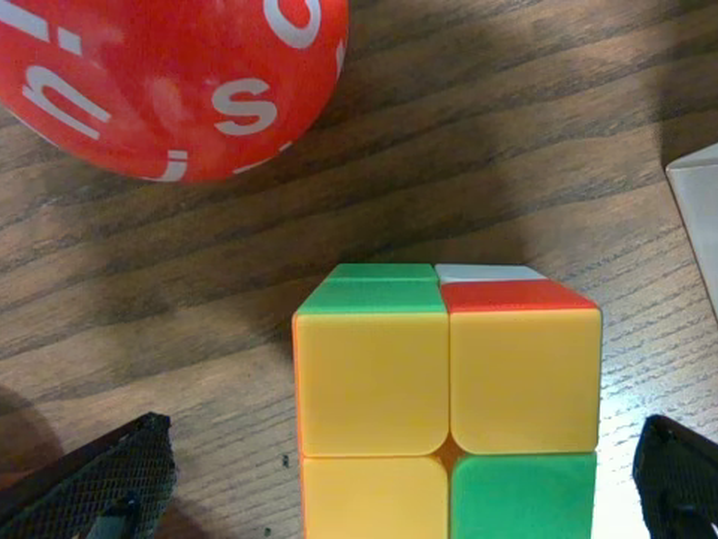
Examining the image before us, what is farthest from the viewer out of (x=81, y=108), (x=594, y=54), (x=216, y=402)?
(x=216, y=402)

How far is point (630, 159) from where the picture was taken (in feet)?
0.381

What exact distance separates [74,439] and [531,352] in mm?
128

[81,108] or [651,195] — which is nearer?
[81,108]

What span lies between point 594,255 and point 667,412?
49mm

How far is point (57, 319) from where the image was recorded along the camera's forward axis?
134mm

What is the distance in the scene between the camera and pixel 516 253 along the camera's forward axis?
12.2 centimetres

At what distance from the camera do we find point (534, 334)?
0.074m

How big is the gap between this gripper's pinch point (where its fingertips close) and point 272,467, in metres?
0.054

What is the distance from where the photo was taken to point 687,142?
0.376 feet

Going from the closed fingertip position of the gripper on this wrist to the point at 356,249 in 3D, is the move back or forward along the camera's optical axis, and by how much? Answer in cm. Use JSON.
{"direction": "forward", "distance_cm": 3.0}

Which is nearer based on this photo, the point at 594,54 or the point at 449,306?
the point at 449,306

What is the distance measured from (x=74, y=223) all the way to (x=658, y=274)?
0.151m

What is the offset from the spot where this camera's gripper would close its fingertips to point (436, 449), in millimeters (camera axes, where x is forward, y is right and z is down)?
(-16, 6, -4)

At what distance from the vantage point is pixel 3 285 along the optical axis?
0.134 meters

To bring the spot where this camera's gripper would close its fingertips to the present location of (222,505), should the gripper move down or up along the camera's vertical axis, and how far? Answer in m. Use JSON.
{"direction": "down", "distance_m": 0.032}

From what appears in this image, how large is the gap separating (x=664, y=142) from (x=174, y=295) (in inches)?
5.15

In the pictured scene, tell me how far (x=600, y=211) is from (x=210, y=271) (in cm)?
10.1

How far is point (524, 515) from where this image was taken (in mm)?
78

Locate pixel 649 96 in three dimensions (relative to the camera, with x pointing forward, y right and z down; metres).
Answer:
(0.114, 0.072, -0.043)

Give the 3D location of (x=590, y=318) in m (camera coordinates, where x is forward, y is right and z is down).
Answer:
(0.073, 0.036, 0.008)

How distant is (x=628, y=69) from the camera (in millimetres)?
113

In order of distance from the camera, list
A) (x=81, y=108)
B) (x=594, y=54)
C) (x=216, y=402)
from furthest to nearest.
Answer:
(x=216, y=402) → (x=594, y=54) → (x=81, y=108)

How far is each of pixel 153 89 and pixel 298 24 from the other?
0.073 ft

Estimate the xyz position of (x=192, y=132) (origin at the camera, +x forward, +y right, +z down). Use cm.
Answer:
(7.5, -2.5, -2.0)

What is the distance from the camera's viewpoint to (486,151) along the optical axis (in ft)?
0.390

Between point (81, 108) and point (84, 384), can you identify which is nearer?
point (81, 108)
